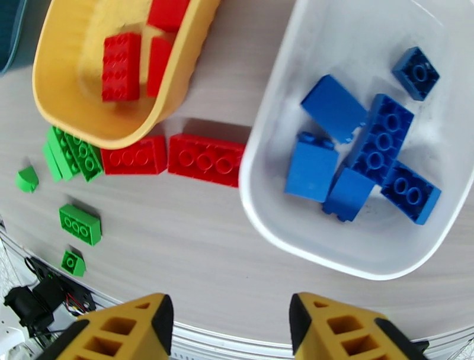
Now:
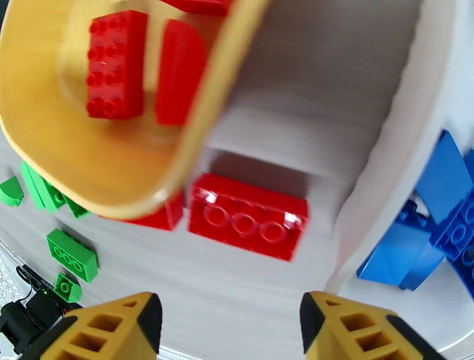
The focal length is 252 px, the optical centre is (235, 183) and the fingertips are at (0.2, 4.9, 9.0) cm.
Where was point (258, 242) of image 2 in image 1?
[214, 174]
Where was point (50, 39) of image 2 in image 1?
[72, 51]
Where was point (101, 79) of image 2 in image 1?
[112, 75]
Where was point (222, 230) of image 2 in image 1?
[191, 168]
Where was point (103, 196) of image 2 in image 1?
[113, 138]
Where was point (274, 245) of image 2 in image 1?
[225, 175]
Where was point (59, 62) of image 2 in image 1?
[79, 68]
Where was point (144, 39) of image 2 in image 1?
[140, 51]
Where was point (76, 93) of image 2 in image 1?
[92, 90]
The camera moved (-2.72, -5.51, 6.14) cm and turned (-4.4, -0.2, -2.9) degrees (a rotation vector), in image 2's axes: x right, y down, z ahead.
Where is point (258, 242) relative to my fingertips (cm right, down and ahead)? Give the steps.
Same point in image 1: (214, 174)
Lens distortion: small
Corrected for the turn = (214, 174) rotated by (4.4, 0.2, 2.9) degrees = (216, 154)
Parallax in y = 154 - 242 = -88 px
Pixels from centre = 154 - 183 = -29 px
Depth = (focal length * move down - pixels from centre * move ahead) / parallax = (252 * (-5.51) - (-29) * 6.14) / (-88) = (-1388.52 - (-178.06)) / (-88) = -1210.46 / (-88) = 13.8 cm
Right of the camera = (x - centre x) * depth / focal length = (258 - 235) * 13.8 / 252 = 1.3 cm
Down from the camera = (y - centre y) * depth / focal length = (242 - 183) * 13.8 / 252 = 3.2 cm
Offset = (right, down, depth) - fingertips = (1.3, 3.2, 13.8) - (0.2, 4.9, 9.0) = (1.1, -1.7, 4.8) cm
Between the fingers? no
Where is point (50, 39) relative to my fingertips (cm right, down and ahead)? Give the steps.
Same point in image 1: (72, 51)
Lens distortion: too large to triangulate
Depth by eye ≈ 11.5 cm
Right of the camera ≈ -13.4 cm
Down from the camera ≈ -10.4 cm
Offset = (right, down, depth) - fingertips = (-13.4, -10.4, 11.5) - (0.2, 4.9, 9.0) = (-13.6, -15.3, 2.5) cm
Between the fingers? no
